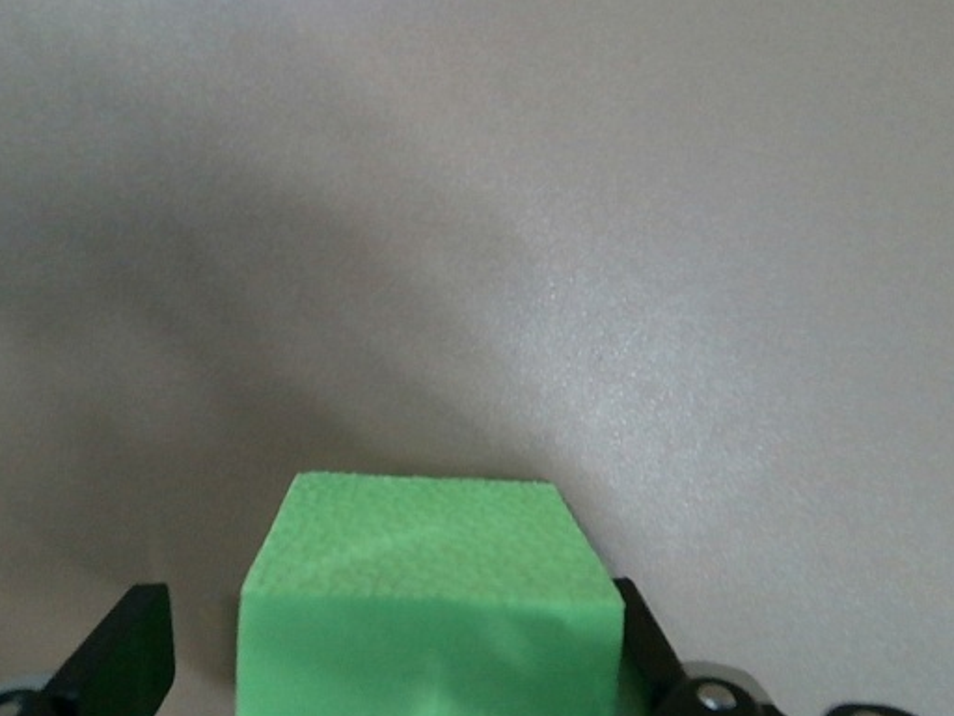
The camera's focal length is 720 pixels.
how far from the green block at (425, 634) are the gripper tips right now I'd put it at 5.8 centimetres.
